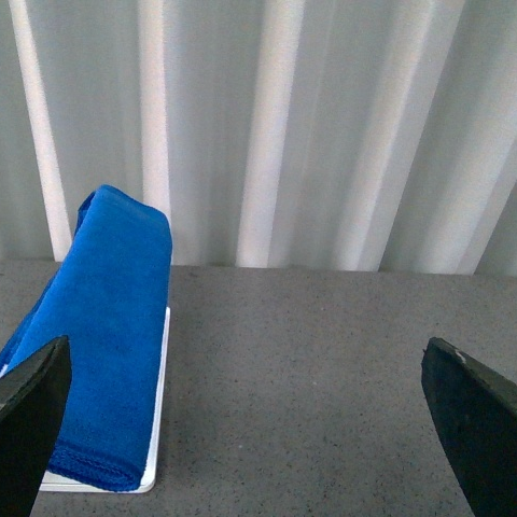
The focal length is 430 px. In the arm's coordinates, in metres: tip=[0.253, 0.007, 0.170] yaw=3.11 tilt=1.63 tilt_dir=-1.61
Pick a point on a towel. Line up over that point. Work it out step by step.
Towel: pixel (101, 334)
Spot straight below the gripper: below the picture
Offset right in the picture ≈ -0.080 m
Offset up in the picture ≈ 0.187 m
Picture right, in the arm's axes = (cos(yaw), sin(yaw)) = (cos(3.11), sin(3.11)) = (-1.000, 0.032)
Picture up, in the arm's axes = (-sin(yaw), cos(yaw)) = (-0.032, -1.000)
Move = offset right × picture right + offset up × picture up = -0.080 × (-1.000, 0.032) + 0.187 × (-0.032, -1.000) = (0.074, -0.190) m
New position = tip + move = (0.253, 0.007) + (0.074, -0.190) = (0.327, -0.183) m
Distance to move = √(0.074² + (-0.190)²) = 0.204 m
Lined up to begin with (within 0.02 m)? 0.204 ≥ 0.02, so no
